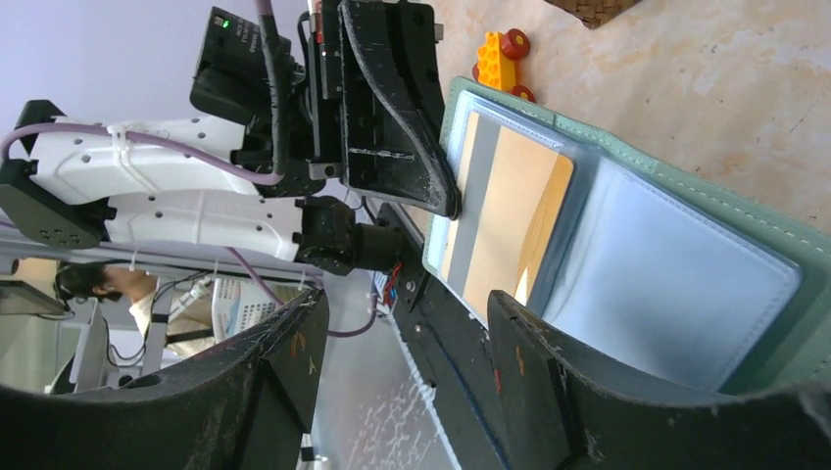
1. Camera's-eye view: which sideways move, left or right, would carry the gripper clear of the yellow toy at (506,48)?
Left.
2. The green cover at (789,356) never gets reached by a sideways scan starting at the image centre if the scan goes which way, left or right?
Left.
